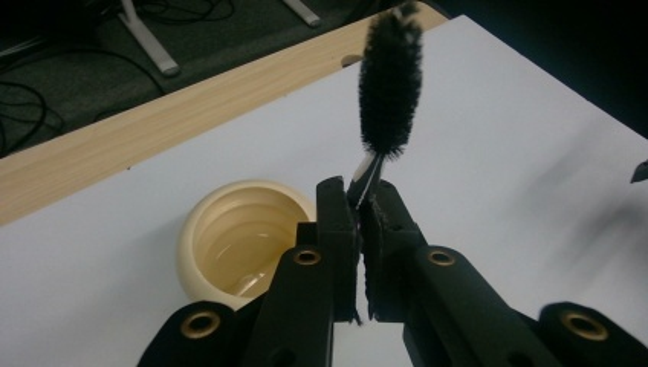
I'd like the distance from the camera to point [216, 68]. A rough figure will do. about 134cm
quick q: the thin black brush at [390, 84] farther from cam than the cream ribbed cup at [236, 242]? no
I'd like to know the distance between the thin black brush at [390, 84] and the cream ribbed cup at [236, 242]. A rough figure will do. about 24cm
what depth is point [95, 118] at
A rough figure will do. about 115cm
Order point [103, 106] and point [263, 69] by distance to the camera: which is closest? point [263, 69]
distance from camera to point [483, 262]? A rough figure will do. about 35cm
